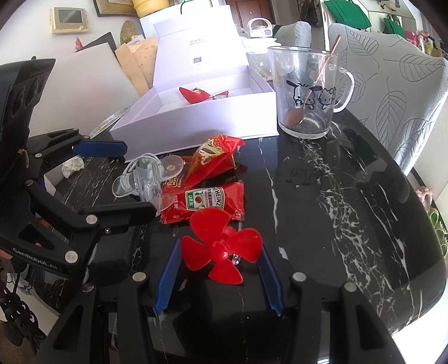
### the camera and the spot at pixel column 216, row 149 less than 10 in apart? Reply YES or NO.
YES

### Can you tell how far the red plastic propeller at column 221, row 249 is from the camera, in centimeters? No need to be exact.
I'd say 10 cm.

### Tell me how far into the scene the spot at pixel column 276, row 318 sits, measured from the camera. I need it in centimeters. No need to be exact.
I'd estimate 9 cm.

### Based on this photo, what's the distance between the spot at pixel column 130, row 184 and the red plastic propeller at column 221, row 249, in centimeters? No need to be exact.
Estimated: 15 cm.

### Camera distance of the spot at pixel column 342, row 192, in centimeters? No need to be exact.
That's 15 cm.

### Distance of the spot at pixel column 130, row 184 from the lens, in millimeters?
I'd say 198 mm.

